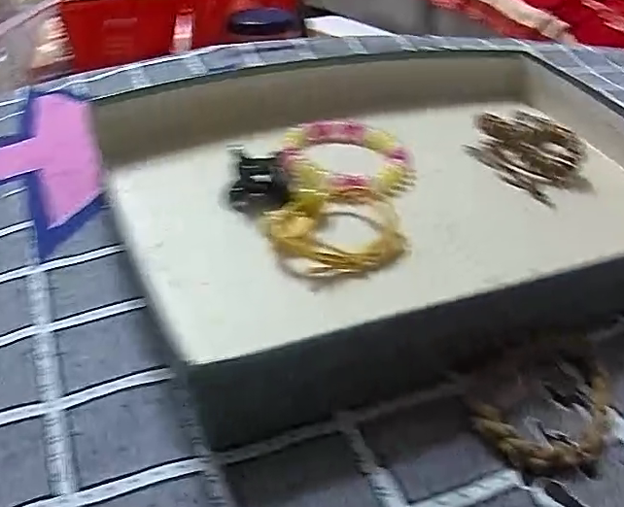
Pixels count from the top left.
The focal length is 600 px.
Point (465, 383) has a depth from the camera of 19 cm.
For point (4, 64) versus point (408, 420), closer to the camera is point (408, 420).
The depth of point (232, 501) is 15 cm.
Taking depth into account, point (253, 125) and point (541, 305) are 20 cm apart.
